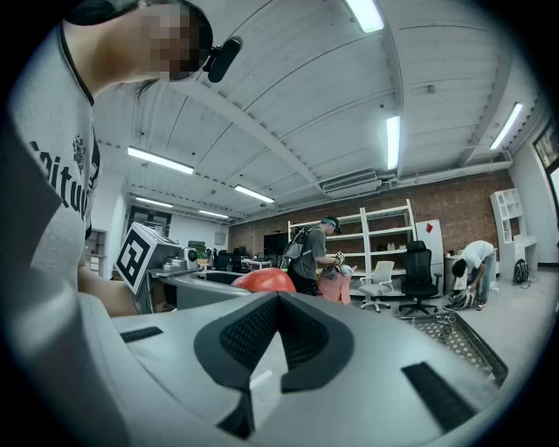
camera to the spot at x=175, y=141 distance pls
153 cm

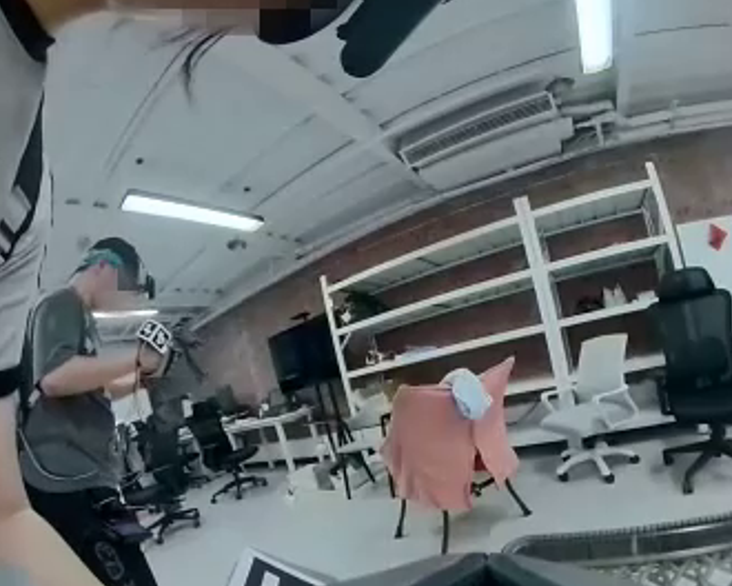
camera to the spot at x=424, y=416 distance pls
117 cm

